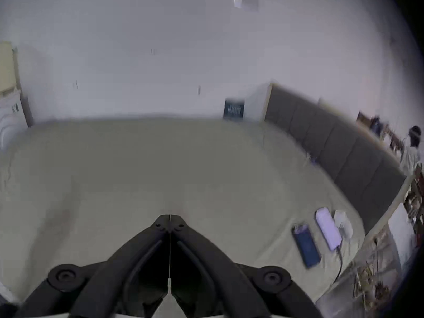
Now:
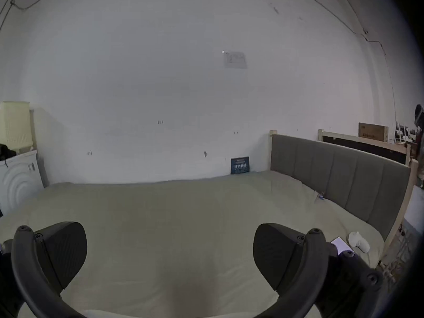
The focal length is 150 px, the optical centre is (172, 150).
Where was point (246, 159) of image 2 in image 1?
[242, 102]
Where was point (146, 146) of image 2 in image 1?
[136, 75]
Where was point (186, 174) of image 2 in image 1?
[177, 108]
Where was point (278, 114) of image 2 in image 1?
[283, 66]
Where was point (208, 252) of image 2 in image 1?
[193, 189]
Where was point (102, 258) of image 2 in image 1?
[81, 192]
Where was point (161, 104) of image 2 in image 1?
[157, 32]
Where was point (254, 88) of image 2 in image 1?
[262, 34]
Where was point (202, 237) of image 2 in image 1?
[188, 172]
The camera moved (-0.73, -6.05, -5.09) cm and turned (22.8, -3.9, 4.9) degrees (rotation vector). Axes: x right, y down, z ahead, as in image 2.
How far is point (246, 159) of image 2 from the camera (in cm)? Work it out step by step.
In image 1: (242, 102)
Lens distortion: too large to triangulate
Depth ~ 119.7 cm
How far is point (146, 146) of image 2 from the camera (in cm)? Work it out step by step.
In image 1: (136, 75)
Lens distortion: too large to triangulate
Depth ~ 117.1 cm
